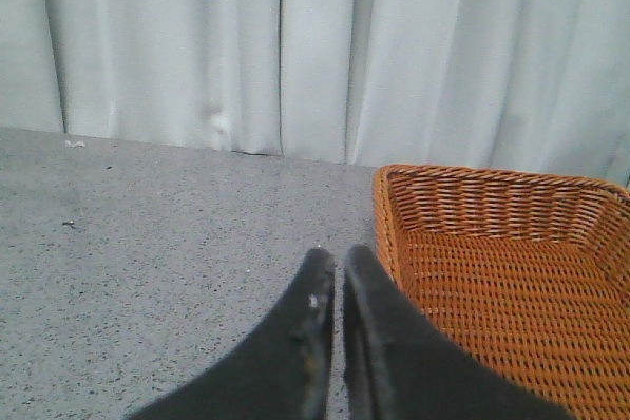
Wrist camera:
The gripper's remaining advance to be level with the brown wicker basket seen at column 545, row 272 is 281 mm.
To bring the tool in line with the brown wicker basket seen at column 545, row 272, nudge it right.
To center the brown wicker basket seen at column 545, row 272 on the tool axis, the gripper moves 178 mm right and 171 mm down.
